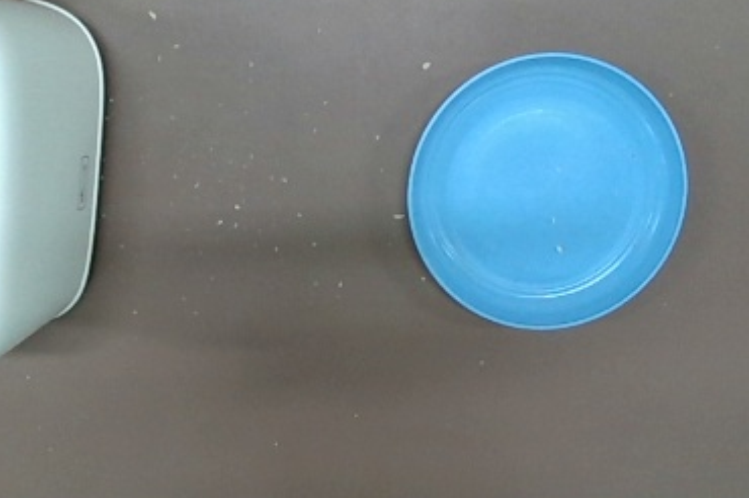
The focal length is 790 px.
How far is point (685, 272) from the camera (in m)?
0.594
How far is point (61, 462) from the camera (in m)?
0.629
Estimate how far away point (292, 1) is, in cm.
55.2
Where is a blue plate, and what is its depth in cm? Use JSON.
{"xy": [551, 173], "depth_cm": 57.1}
